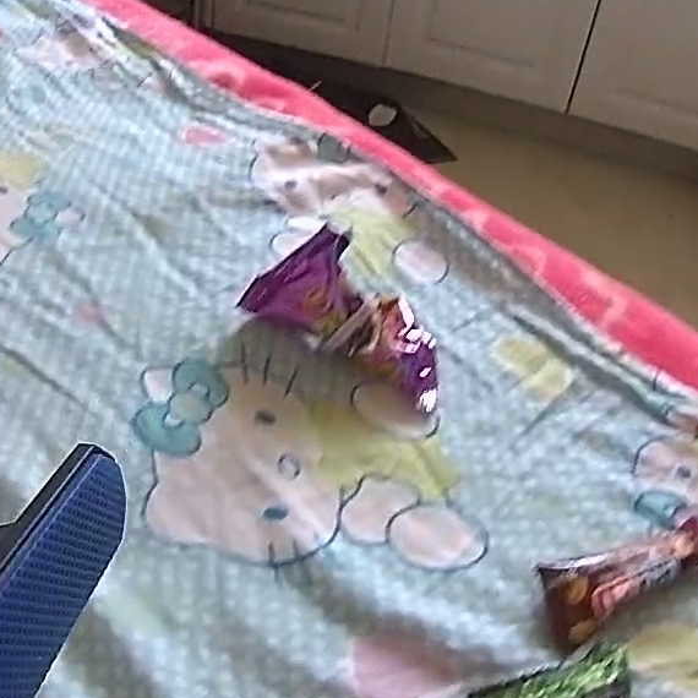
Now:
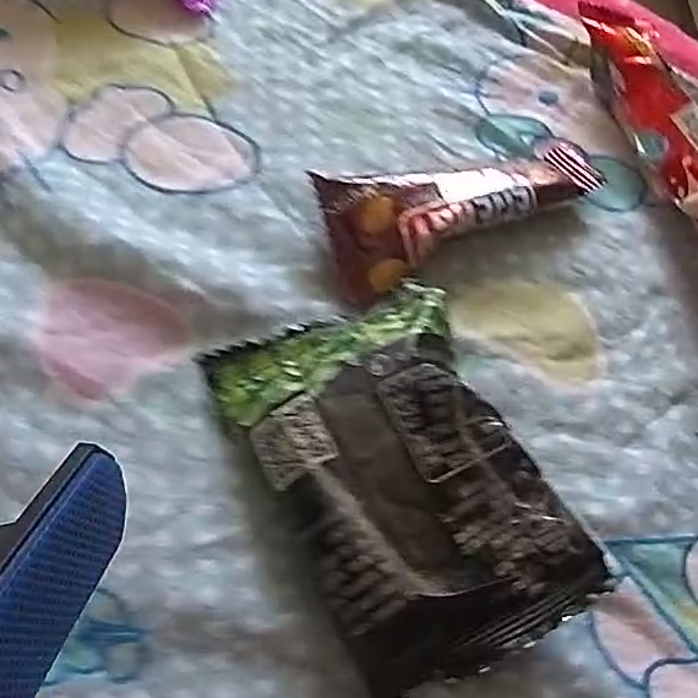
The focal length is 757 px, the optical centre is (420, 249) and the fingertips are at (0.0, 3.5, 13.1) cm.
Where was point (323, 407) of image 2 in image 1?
out of view
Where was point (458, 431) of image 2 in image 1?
out of view
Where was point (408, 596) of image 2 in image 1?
out of view
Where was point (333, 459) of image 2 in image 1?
out of view
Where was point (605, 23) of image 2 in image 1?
out of view
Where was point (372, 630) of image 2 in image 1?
out of view
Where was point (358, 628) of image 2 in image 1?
out of view
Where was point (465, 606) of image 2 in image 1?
out of view
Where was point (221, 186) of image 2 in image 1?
[463, 564]
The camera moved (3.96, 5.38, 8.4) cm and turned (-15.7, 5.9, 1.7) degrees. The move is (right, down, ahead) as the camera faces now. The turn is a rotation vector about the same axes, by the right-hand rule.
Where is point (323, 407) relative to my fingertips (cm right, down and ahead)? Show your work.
Same point in image 1: out of view, so can't triangulate
Depth ~ 13.5 cm
Right of the camera = (x - centre x) * depth / focal length = (323 - 420) * 13.5 / 757 = -1.7 cm
Down from the camera = (y - centre y) * depth / focal length = (407 - 249) * 13.5 / 757 = 2.8 cm
Offset = (right, down, depth) - fingertips = (-1.7, 2.8, 13.5) - (0.0, 3.5, 13.1) = (-1.7, -0.7, 0.4) cm
If I closed now, would that point be between the fingertips? maybe
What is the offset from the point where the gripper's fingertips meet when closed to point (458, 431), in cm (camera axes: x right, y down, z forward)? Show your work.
Same point in image 1: out of view, so can't triangulate
Depth ~ 13.8 cm
Right of the camera = (x - centre x) * depth / focal length = (458 - 420) * 13.8 / 757 = 0.7 cm
Down from the camera = (y - centre y) * depth / focal length = (431 - 249) * 13.8 / 757 = 3.3 cm
Offset = (right, down, depth) - fingertips = (0.7, 3.3, 13.8) - (0.0, 3.5, 13.1) = (0.7, -0.2, 0.7) cm
If I closed now, would that point be between the fingertips? maybe
